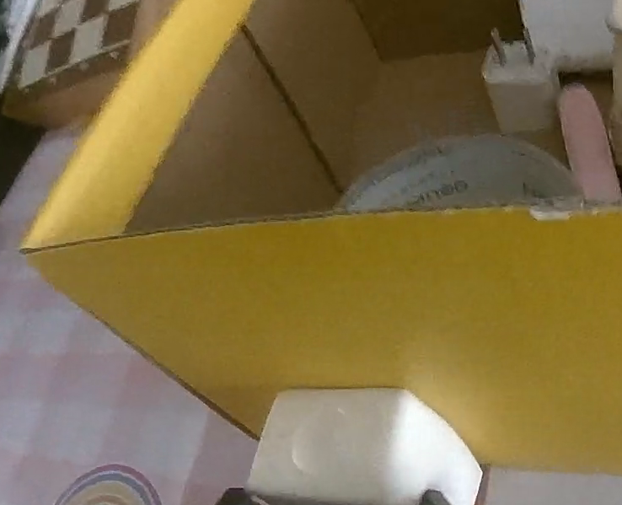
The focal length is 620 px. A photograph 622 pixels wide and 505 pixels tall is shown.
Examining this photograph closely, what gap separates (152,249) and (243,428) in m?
0.106

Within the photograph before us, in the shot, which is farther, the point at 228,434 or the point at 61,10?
the point at 61,10

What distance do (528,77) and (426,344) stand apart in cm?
15.9

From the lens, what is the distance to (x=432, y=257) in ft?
0.311

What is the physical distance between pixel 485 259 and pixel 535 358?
1.26 inches

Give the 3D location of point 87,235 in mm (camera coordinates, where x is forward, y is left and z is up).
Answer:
(146, 54, 5)

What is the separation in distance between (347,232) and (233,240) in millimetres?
21

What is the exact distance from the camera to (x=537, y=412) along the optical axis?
13.2 centimetres

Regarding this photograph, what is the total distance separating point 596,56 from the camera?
240mm

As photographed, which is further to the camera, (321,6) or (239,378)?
(321,6)

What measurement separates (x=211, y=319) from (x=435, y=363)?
0.048 meters

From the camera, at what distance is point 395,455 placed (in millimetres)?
124

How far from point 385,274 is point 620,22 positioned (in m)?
0.112

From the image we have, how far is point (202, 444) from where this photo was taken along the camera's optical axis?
0.229 m

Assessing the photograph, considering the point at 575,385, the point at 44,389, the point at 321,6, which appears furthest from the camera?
the point at 44,389

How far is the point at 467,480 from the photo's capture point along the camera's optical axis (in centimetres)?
15.4

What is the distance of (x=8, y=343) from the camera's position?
32.8 cm

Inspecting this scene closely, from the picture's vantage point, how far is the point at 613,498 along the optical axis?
0.154 meters

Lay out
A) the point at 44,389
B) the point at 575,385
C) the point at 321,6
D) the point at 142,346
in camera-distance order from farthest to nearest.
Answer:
the point at 44,389 → the point at 321,6 → the point at 142,346 → the point at 575,385

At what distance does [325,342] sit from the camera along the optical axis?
129mm

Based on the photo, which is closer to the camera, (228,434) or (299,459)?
(299,459)

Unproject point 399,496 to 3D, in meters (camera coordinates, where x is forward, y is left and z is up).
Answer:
(0.121, -0.018, -0.050)

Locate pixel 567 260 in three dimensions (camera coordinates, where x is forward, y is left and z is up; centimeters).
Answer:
(8.5, -3.7, 0.0)
